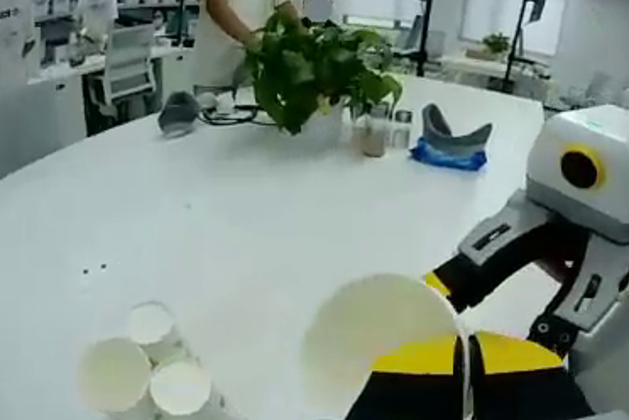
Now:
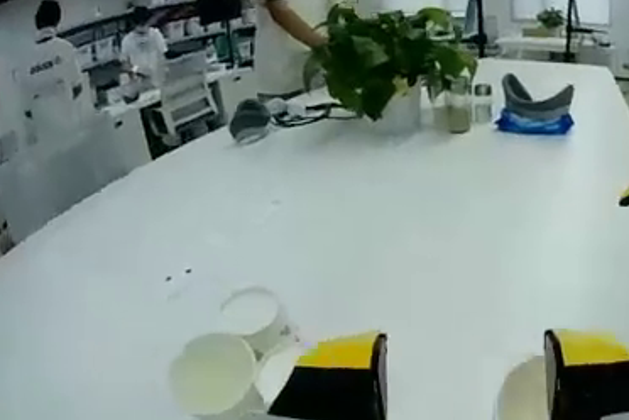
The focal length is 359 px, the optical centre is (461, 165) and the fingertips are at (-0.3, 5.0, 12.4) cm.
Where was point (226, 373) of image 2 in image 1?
[127, 376]
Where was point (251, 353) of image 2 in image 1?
[146, 360]
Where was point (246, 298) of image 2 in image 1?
[146, 309]
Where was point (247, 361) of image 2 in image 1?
[144, 368]
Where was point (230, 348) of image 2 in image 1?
[130, 353]
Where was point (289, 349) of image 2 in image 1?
[179, 363]
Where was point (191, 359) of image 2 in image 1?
[97, 359]
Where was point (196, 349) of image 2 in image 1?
[102, 351]
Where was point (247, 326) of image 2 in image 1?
[146, 335]
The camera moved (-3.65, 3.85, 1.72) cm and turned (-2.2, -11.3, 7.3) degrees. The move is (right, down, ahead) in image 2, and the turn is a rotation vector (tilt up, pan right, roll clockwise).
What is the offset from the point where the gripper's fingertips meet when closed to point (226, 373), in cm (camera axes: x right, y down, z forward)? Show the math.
Same point in image 1: (127, 376)
Lens distortion: too large to triangulate
Estimated depth: about 16.5 cm
Right of the camera: about -15.2 cm
Down from the camera: about 13.5 cm
Offset = (right, down, depth) - fingertips = (-15.2, 13.5, 16.5) - (-0.3, 5.0, 12.4) = (-14.9, 8.5, 4.1) cm
Would closing now pinch that exact spot? no
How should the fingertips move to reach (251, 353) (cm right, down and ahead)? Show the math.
Same point in image 1: (146, 360)
Lens distortion: too large to triangulate
Estimated depth: about 18.5 cm
Right of the camera: about -14.1 cm
Down from the camera: about 12.6 cm
Offset = (right, down, depth) - fingertips = (-14.1, 12.6, 18.5) - (-0.3, 5.0, 12.4) = (-13.8, 7.6, 6.1) cm
Would closing now pinch that exact spot? no
